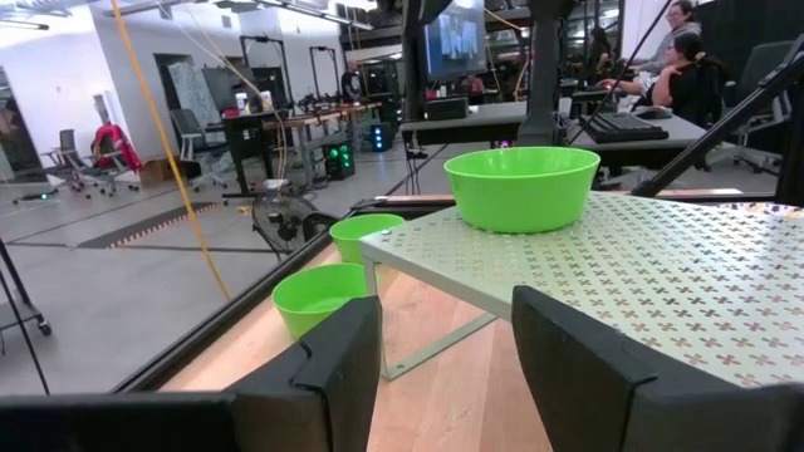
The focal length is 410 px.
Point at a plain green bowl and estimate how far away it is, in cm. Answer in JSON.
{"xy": [520, 186], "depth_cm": 27.9}
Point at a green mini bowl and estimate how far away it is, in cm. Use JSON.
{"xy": [361, 225], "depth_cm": 66.3}
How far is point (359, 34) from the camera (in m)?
5.225
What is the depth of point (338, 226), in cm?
64.3
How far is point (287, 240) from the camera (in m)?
2.526
